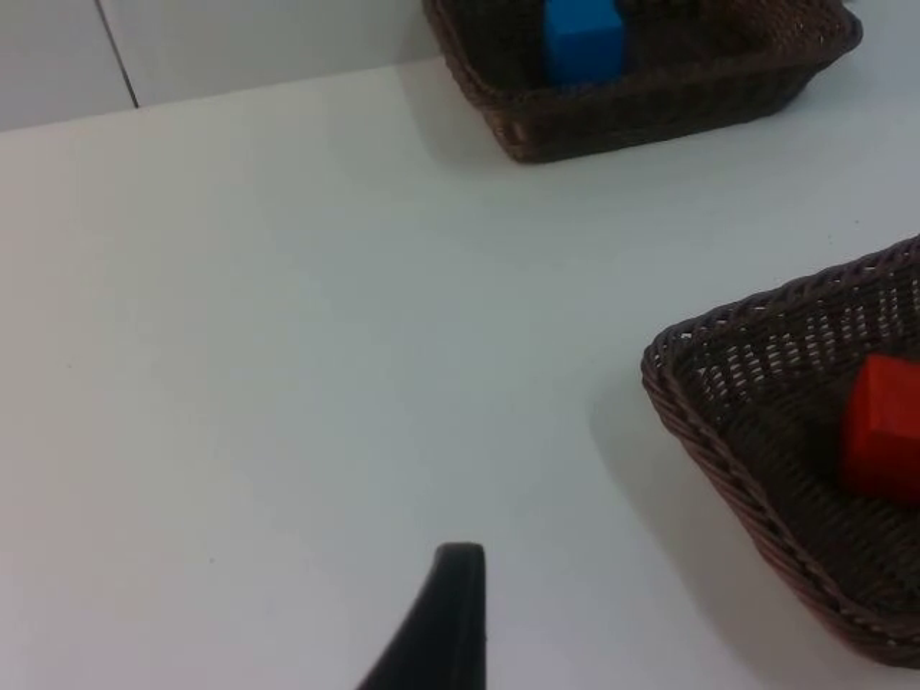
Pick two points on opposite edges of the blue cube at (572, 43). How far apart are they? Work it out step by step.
True span ≈ 5.8 cm
Edge pixels: (545, 43), (624, 43)
Apparent span = 624 − 545 = 79 px
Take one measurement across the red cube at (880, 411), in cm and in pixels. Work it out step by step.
True span ≈ 7.0 cm
Edge pixels: (880, 355), (880, 498)
Apparent span = 498 − 355 = 143 px
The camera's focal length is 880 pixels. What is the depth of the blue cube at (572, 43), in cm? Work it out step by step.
Depth = focal length × true span ÷ apparent span = 880 × 5.8 ÷ 79 = 64.6 cm
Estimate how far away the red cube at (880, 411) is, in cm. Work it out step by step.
Depth = focal length × true span ÷ apparent span = 880 × 7.0 ÷ 143 = 43.1 cm
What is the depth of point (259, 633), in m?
0.426
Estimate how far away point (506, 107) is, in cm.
58.5
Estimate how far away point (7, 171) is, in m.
0.678
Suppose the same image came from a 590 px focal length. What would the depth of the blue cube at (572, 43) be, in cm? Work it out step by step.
Depth = focal length × true span ÷ apparent span = 590 × 5.8 ÷ 79 = 43.3 cm
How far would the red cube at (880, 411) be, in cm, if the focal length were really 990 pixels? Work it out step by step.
Depth = focal length × true span ÷ apparent span = 990 × 7.0 ÷ 143 = 48.5 cm
